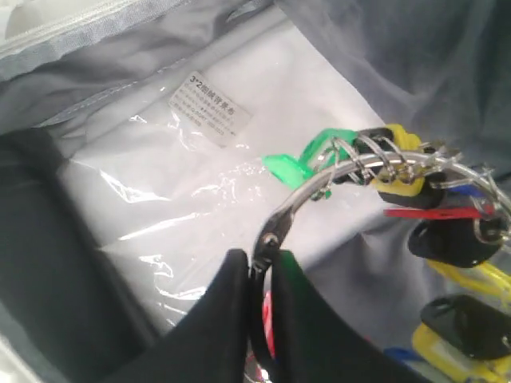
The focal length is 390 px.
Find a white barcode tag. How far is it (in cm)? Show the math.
Location: (197, 101)
Opposite edges: (180, 87), (236, 133)
Size in pixels = √((236 - 180)² + (133 - 87)²) = 72 px
Actual size ≈ 5.0 cm
Distance = focal length · actual size / size in pixels = 390 · 5.0 / 72 = 27.1 cm
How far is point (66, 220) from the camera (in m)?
0.265
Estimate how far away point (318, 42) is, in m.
0.249
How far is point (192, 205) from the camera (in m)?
0.269
